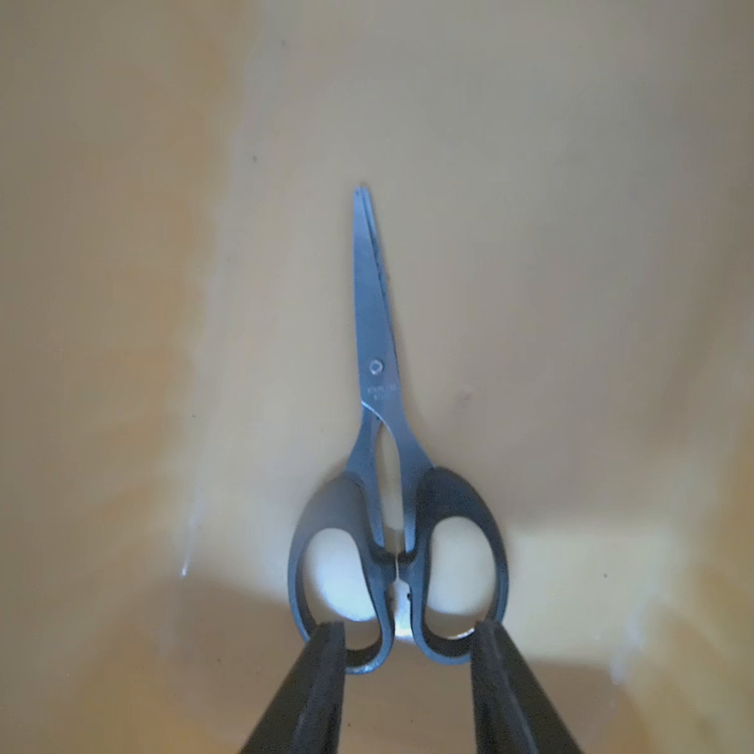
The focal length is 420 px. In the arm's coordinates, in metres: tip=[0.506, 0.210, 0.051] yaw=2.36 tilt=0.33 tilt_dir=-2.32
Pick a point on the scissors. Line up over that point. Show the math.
Scissors: pixel (436, 493)
Going straight down, the gripper lands at: (411, 573)
Offset right in the image: about 0.006 m
Offset up in the image: about 0.022 m
Image right, in the arm's axes = (cos(yaw), sin(yaw)) = (cos(2.36), sin(2.36)) = (-0.710, 0.704)
Image up, in the arm's axes = (-sin(yaw), cos(yaw)) = (-0.704, -0.710)
Move = offset right * image right + offset up * image up = 0.006 * (-0.710, 0.704) + 0.022 * (-0.704, -0.710) = (-0.020, -0.011) m
New position = tip + move = (0.506, 0.210) + (-0.020, -0.011) = (0.486, 0.199) m
Length of the move = sqrt((-0.020)^2 + (-0.011)^2) = 0.023 m
Lined up already (within 0.02 m)? 0.023 >= 0.02, so no
